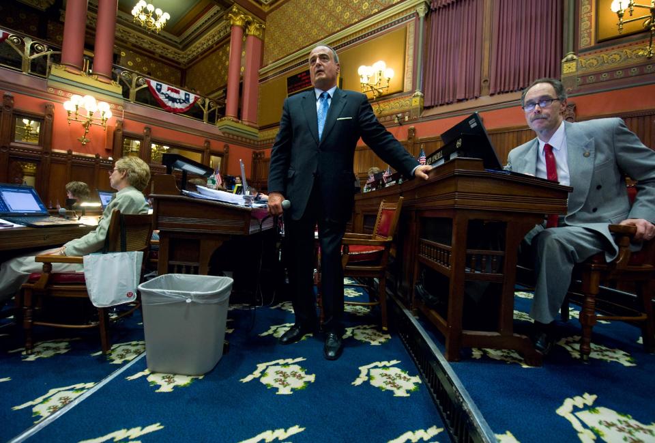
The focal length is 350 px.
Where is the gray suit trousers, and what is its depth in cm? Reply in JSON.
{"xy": [559, 265], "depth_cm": 165.5}
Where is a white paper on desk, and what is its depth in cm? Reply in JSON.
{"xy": [215, 195], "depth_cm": 179.0}
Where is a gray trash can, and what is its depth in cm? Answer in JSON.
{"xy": [185, 322], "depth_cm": 147.1}
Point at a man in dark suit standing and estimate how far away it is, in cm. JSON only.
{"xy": [323, 187], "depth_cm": 177.5}
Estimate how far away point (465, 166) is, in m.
1.575
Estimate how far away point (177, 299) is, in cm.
145.5
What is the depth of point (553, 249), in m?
1.662
